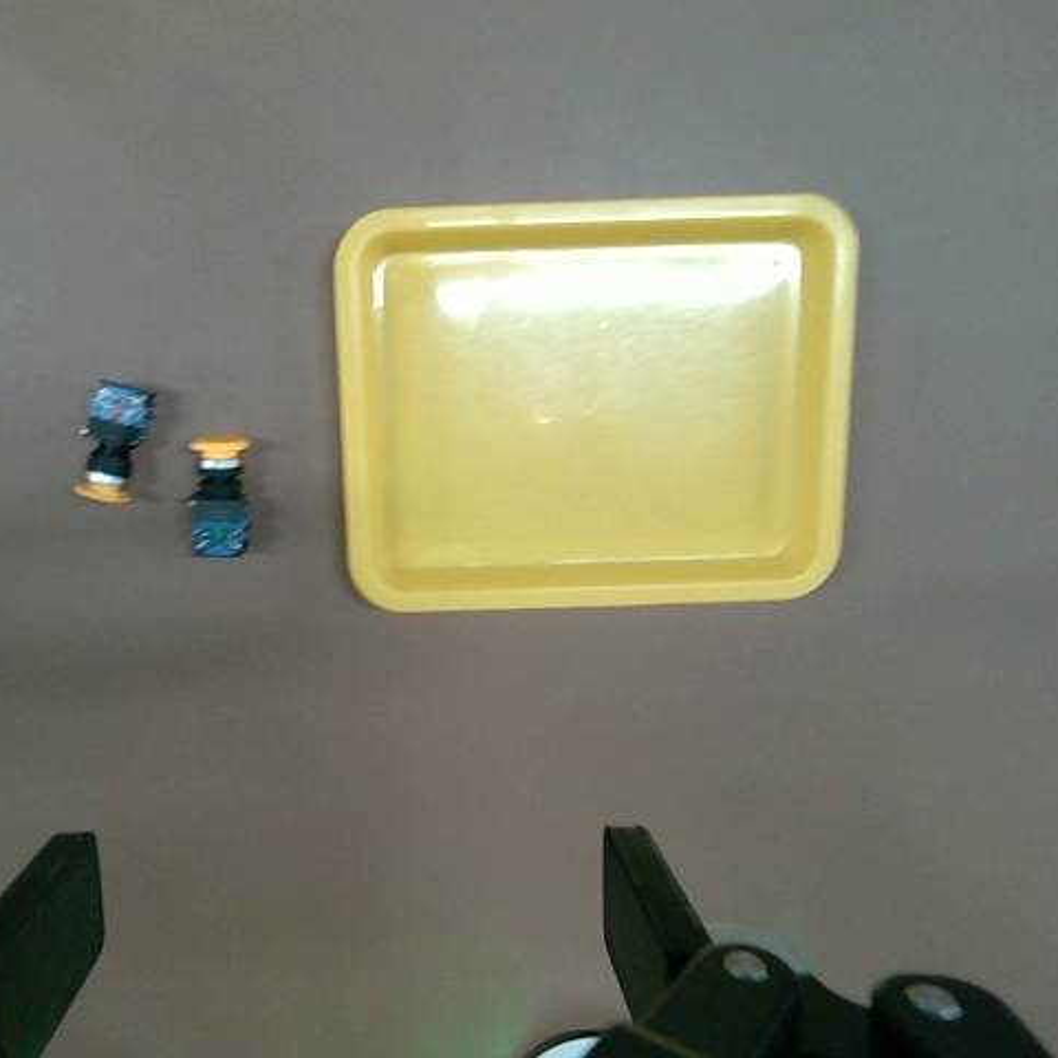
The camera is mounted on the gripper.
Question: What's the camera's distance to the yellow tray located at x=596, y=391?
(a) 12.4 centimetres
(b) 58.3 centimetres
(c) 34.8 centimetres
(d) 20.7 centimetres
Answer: b

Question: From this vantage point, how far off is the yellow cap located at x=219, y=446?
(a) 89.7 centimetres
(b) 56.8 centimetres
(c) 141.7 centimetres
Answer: b

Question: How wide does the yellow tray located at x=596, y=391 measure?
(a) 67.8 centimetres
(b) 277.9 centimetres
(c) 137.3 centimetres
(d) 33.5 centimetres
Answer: d

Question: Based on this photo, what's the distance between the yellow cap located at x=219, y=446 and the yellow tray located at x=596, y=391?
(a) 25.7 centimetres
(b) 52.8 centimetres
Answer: a

